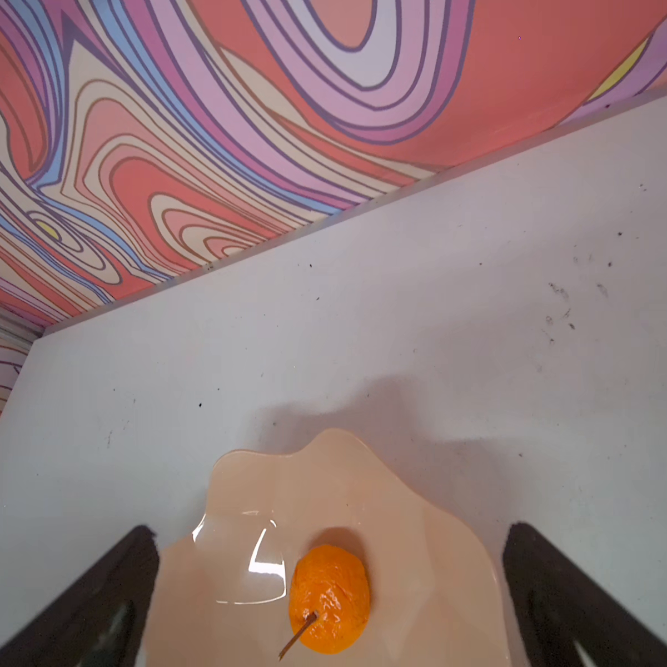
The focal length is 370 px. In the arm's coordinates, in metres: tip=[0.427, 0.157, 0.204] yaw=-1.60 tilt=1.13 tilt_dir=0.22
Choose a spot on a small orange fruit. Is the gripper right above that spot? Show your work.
Small orange fruit: at (329, 582)
Spot straight below the gripper: (448, 574)
Error right in the picture ~ -0.071 m
Error up in the picture ~ -0.001 m
Picture right, in the arm's axes = (cos(yaw), sin(yaw)) = (cos(-1.60), sin(-1.60)) = (-0.029, -1.000)
Picture up, in the arm's axes = (-sin(yaw), cos(yaw)) = (1.000, -0.029)
Move = error right * picture right + error up * picture up = -0.071 * (-0.029, -1.000) + (-0.001) * (1.000, -0.029) = (0.001, 0.071) m
Target = tip + move = (0.427, 0.157) + (0.001, 0.071) = (0.428, 0.228) m
Length of the move = sqrt(0.001**2 + 0.071**2) = 0.071 m
Lined up (within 0.02 m)? 0.071 >= 0.02, so no
